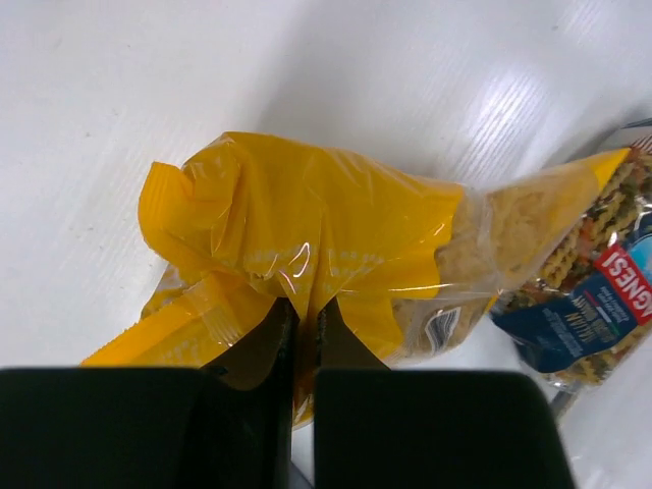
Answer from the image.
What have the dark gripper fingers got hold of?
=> The gripper is pinching a crinkly yellow plastic bag with clear parts.
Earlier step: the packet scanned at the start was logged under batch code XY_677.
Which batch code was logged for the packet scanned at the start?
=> Batch code XY_677
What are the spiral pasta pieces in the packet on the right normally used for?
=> They are normally boiled and eaten as part of a meal.
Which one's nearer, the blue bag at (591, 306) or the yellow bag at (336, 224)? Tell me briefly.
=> Should be the yellow bag.
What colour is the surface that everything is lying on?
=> The surface is white.
